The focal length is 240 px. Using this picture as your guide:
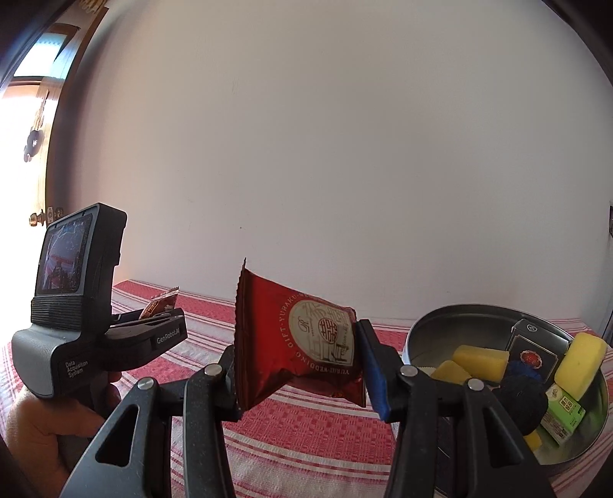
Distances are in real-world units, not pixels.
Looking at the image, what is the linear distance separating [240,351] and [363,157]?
37.2 cm

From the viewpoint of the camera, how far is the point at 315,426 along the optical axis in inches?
7.20

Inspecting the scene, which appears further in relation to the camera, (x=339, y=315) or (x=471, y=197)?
(x=471, y=197)

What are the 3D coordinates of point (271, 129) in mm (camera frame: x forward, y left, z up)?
(379, 72, 235)

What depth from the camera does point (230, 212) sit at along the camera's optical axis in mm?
427

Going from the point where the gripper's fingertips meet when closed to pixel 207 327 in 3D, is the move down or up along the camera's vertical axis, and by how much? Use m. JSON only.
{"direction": "down", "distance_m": 0.076}

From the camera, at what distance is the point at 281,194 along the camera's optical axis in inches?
15.94

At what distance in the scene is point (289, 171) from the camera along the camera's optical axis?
392mm

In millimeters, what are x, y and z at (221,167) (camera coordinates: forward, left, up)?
(407, 173, 175)

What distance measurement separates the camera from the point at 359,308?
430 millimetres

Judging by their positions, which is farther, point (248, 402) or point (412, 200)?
point (412, 200)

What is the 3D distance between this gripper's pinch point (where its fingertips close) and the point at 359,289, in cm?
30.6

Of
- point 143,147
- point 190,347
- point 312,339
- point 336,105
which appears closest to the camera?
point 312,339

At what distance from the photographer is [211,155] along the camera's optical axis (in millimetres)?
404

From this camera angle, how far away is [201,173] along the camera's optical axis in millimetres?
417

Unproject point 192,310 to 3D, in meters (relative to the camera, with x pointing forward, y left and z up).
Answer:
(0.384, 0.218, -0.097)

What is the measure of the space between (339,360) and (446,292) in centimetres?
39.8

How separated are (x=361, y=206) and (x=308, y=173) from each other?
0.107 m

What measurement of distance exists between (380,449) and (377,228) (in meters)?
0.331

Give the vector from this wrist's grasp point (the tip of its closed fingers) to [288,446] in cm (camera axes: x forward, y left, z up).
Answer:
(2.9, 2.1, -13.2)

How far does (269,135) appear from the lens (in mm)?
382

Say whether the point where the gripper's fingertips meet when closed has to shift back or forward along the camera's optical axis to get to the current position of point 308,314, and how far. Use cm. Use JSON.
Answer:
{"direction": "back", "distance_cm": 3.3}

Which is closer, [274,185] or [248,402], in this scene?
[248,402]

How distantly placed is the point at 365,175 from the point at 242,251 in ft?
0.881

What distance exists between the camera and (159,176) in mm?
438

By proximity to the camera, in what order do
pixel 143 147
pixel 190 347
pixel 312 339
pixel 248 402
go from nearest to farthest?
pixel 248 402 < pixel 312 339 < pixel 190 347 < pixel 143 147

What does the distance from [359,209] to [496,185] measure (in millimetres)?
291
